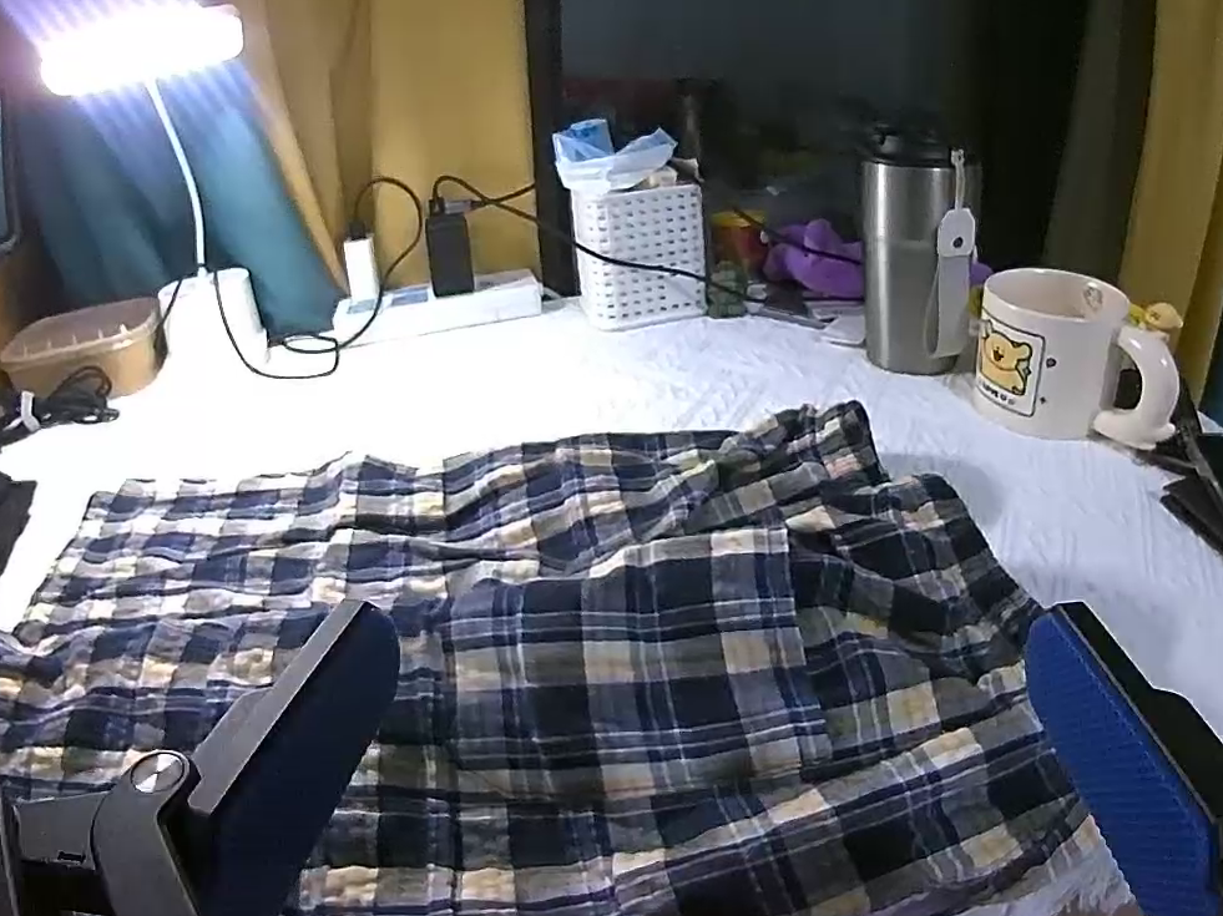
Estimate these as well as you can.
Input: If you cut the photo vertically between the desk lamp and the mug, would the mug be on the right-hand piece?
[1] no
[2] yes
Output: 2
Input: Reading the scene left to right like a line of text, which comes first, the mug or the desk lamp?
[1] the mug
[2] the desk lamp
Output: 2
